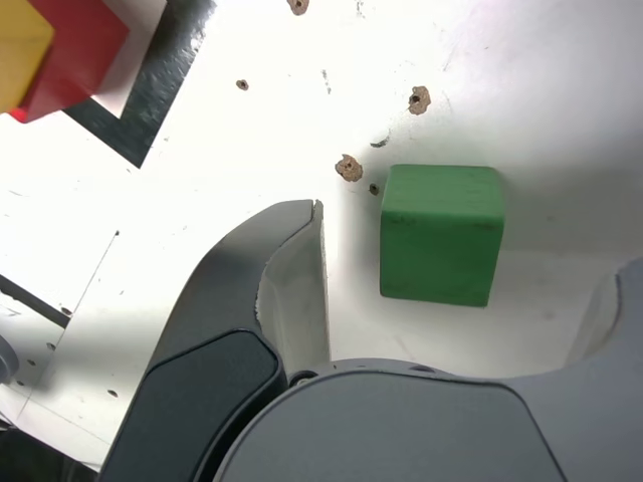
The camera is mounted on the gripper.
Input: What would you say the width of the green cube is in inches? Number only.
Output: 1.6
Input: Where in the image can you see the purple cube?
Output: not visible
